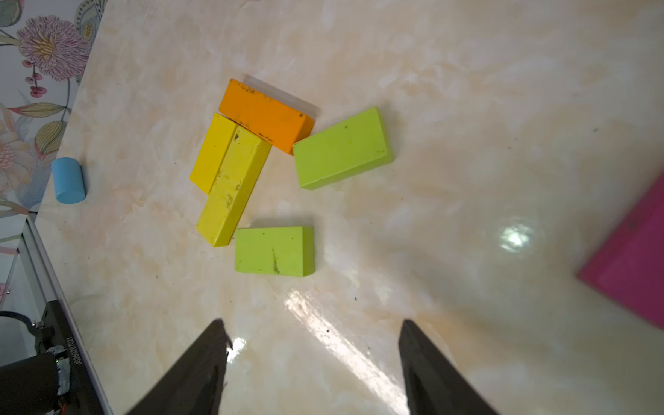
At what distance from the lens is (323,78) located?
0.181 m

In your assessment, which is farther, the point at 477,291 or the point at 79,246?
the point at 79,246

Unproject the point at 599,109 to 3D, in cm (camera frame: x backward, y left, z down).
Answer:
(-11.9, -12.0, -4.1)

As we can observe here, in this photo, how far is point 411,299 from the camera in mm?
146

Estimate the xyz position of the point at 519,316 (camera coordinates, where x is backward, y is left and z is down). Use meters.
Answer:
(-0.125, -0.087, 0.047)

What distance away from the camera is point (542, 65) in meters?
0.128

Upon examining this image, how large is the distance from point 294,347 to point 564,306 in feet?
0.484

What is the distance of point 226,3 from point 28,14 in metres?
0.369

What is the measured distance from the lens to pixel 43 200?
0.401 metres

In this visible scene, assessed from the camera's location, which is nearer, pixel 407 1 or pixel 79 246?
pixel 407 1

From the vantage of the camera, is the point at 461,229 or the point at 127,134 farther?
the point at 127,134

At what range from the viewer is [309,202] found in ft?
0.587

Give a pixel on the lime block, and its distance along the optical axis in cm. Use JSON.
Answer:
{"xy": [274, 250], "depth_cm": 17.1}

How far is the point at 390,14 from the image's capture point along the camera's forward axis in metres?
0.164

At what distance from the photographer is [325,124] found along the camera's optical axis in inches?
7.00

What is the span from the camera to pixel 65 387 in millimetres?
288

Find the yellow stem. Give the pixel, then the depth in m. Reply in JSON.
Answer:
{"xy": [233, 185], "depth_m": 0.193}

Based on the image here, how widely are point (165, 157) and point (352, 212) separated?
0.719 feet

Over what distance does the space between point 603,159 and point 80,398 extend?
0.485 metres
